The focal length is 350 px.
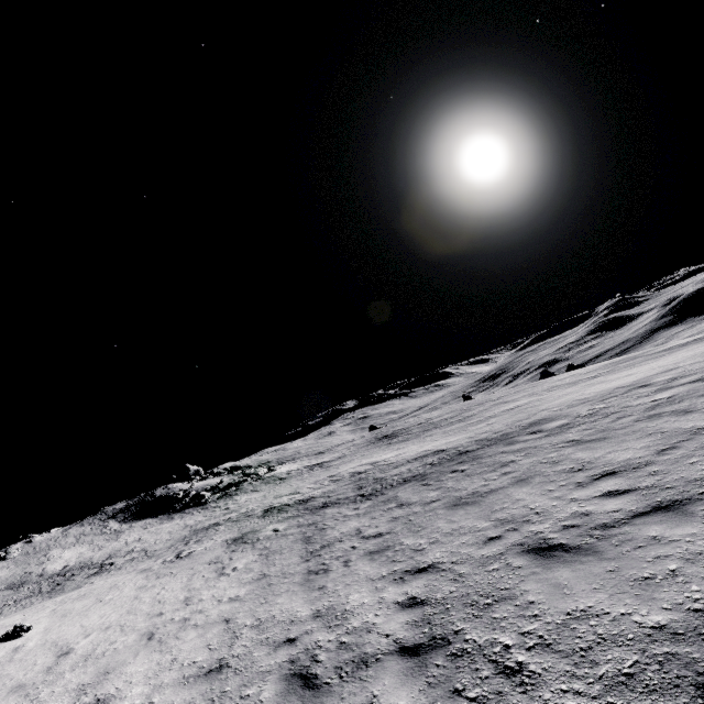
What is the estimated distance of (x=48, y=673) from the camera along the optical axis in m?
7.88

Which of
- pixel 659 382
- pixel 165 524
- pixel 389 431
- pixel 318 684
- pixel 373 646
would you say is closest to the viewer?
pixel 318 684

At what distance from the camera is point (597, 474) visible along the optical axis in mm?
7512

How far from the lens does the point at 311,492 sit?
2319cm

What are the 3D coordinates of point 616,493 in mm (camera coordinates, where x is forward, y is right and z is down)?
(6328, 4756, 2541)

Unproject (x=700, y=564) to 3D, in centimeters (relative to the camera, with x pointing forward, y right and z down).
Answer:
(391, 386, 236)

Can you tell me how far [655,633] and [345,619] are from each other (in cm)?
449

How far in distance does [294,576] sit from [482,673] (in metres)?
6.59

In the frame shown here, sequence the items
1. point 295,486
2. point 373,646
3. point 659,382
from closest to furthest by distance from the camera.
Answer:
point 373,646 → point 659,382 → point 295,486

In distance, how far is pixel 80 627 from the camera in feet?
33.7

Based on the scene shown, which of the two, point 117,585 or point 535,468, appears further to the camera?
point 117,585

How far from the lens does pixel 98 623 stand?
10234 millimetres

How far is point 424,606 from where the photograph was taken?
5.51 metres

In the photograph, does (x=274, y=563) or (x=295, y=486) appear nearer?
(x=274, y=563)

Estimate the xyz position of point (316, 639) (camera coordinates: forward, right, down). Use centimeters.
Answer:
(583, -59, 476)

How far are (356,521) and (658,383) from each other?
40.7ft

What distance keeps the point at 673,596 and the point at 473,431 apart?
1794 centimetres

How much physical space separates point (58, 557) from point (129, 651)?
108 feet

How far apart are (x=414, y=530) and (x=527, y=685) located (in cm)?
571

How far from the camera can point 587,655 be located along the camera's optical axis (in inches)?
136

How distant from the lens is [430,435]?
28328 millimetres

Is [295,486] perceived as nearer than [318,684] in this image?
No

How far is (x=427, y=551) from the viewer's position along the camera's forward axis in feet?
24.4
